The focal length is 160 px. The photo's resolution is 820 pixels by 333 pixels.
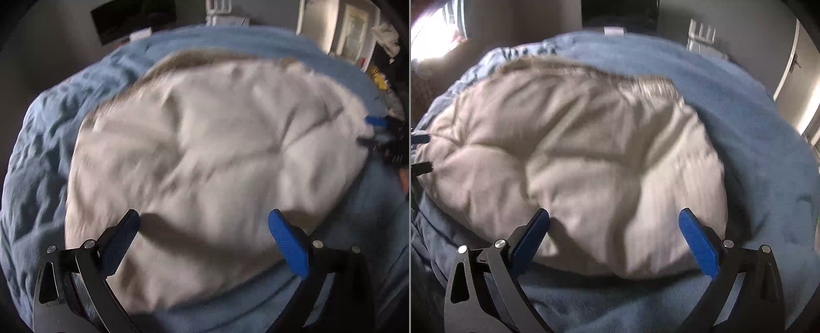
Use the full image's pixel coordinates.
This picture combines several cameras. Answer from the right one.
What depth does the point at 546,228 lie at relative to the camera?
95mm

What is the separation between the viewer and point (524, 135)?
127 mm

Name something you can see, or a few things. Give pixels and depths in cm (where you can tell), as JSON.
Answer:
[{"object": "bright window", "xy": [433, 33]}, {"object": "blue bedspread", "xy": [743, 127], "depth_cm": 22.0}]

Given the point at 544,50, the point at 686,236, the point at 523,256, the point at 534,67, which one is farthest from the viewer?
the point at 544,50

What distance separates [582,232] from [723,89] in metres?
0.370

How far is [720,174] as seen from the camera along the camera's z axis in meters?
0.116

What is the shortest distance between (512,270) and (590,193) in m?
0.075

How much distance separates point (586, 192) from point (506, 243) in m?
0.066

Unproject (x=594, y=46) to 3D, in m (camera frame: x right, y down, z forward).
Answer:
(-0.075, -0.438, 0.440)

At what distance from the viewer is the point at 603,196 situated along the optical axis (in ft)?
0.366

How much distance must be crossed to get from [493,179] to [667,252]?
0.144m

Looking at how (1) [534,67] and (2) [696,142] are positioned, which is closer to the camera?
(2) [696,142]

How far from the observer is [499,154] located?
0.113m

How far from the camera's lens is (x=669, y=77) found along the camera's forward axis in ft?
1.002

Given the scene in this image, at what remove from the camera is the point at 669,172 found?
5.09 inches

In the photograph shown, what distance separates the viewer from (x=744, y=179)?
177mm

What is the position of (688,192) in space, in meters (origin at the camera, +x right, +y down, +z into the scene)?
(0.058, 0.019, 0.115)

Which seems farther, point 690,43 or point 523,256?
point 690,43
